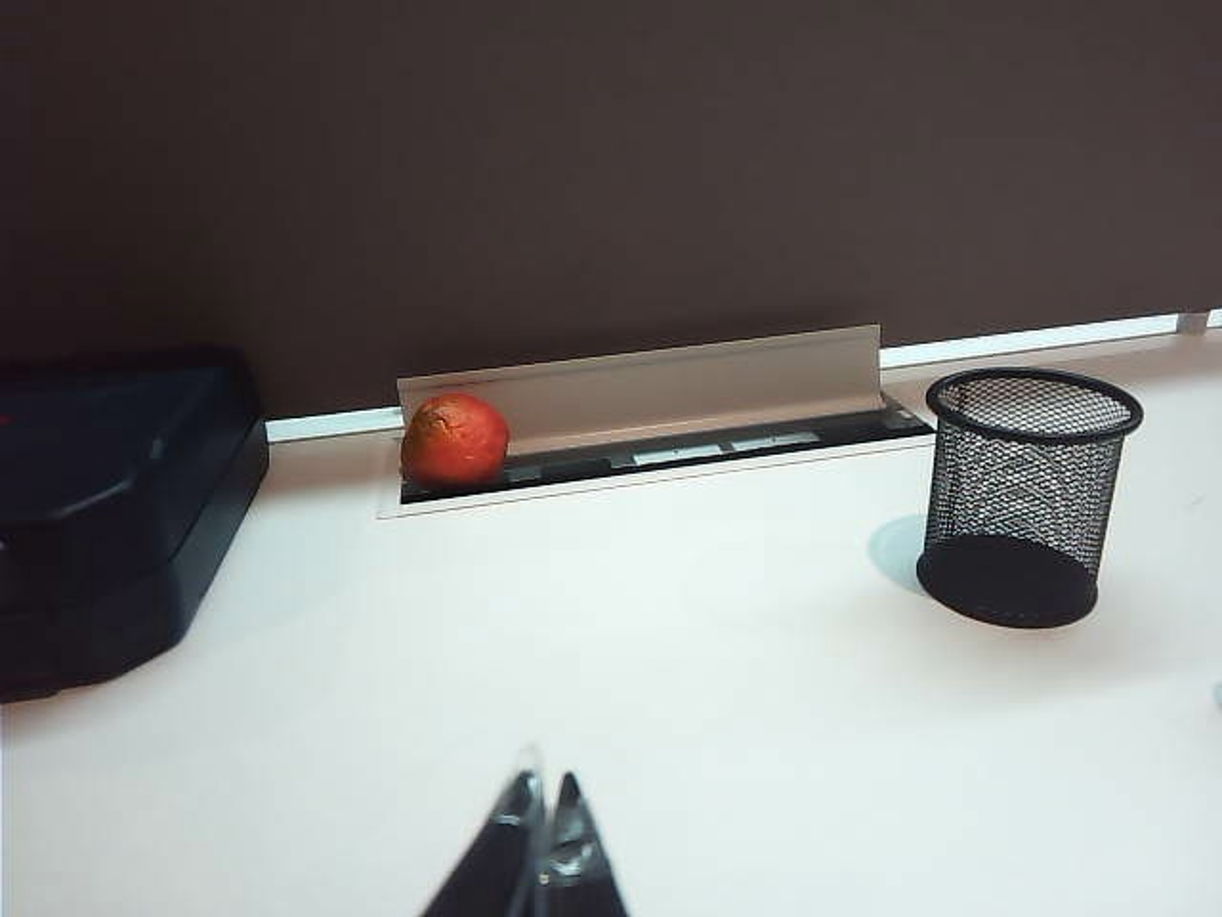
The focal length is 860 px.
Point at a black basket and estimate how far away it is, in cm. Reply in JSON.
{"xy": [1028, 438], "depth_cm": 37.3}
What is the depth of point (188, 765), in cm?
35.6
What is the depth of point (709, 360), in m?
0.658
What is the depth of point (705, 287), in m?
0.670
